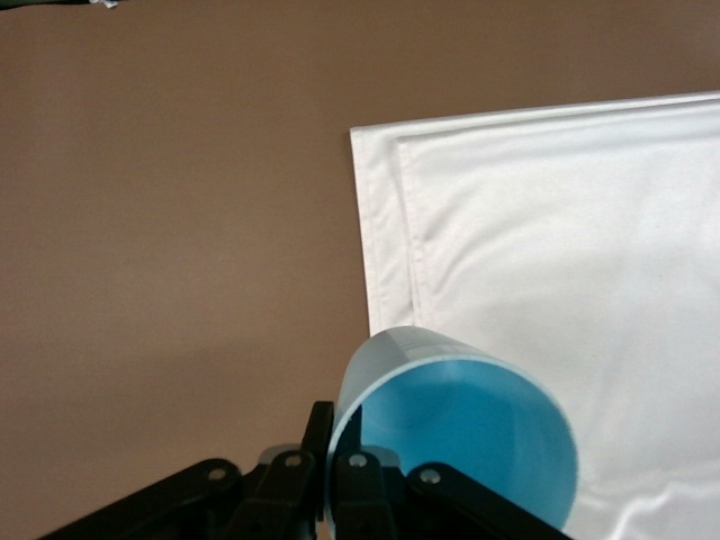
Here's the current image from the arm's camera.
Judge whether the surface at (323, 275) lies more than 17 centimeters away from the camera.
Yes.

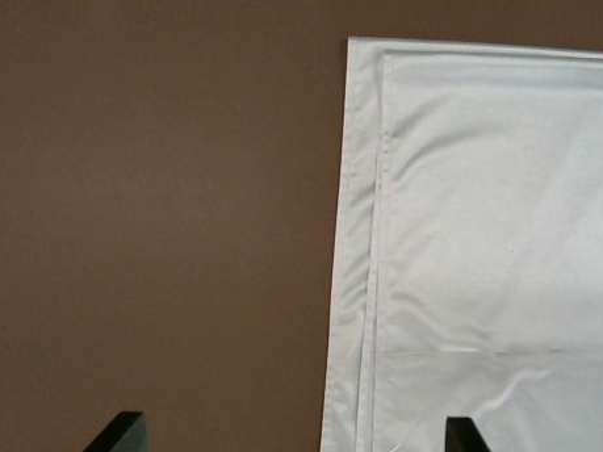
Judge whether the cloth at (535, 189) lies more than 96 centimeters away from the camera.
No.

